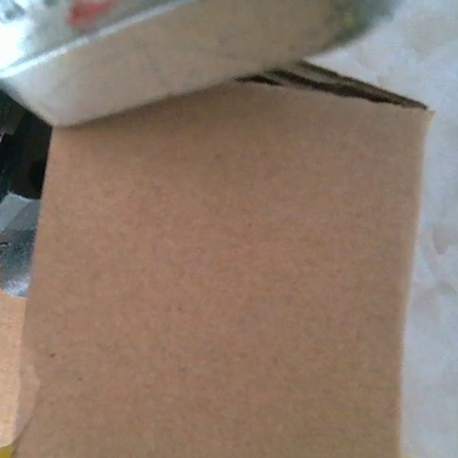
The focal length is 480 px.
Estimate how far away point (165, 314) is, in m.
0.046
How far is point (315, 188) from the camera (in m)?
0.050
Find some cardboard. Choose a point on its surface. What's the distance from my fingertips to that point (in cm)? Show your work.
Where the fingertips would meet: at (184, 451), depth ≈ 9.3 cm
Cardboard: at (214, 321), depth ≈ 4.6 cm
Ahead = object depth - fingertip depth = 4.6 - 9.3 = -4.7 cm
Right of the fingertips ≈ 0.3 cm
Down from the fingertips ≈ -3.0 cm
Straight-line distance = sqrt(ahead^2 + right^2 + down^2) = sqrt((-4.7)^2 + 0.3^2 + (-3.0)^2) = 5.6 cm
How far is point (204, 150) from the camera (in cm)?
4.9
